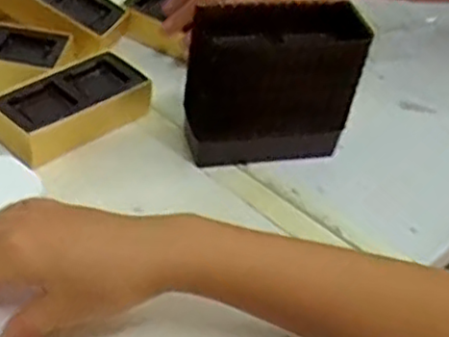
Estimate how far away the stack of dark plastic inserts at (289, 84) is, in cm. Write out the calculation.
Opposite edges: (186, 76), (361, 76)
Physical size ≈ 12.6 cm
Size in the image = 361 − 186 = 175 px
Focal length ≈ 700 px
Depth = focal length × physical size / size in the image = 700 × 12.6 / 175 = 50.4 cm
